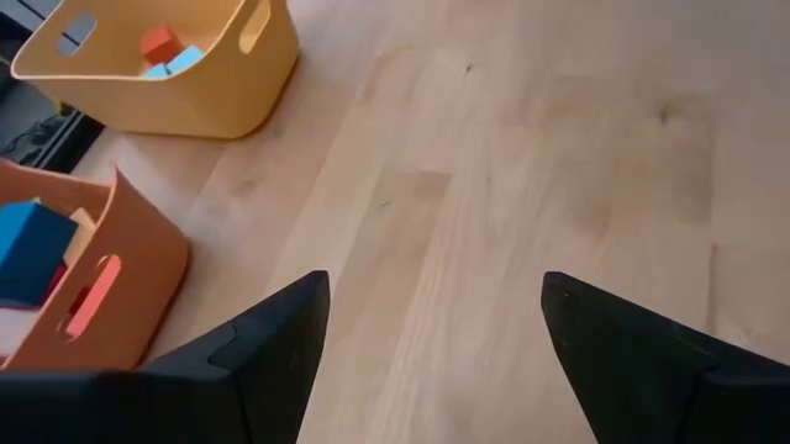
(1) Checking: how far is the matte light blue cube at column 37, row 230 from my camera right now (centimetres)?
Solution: approx. 25.2 cm
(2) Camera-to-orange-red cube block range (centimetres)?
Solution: approx. 36.0 cm
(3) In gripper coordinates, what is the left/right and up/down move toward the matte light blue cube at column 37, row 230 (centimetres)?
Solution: 24.1 cm left, 3.3 cm down
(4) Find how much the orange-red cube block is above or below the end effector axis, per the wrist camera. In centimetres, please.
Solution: 8.7 cm up
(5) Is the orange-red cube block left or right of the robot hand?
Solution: left
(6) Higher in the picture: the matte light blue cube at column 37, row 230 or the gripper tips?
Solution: the matte light blue cube at column 37, row 230
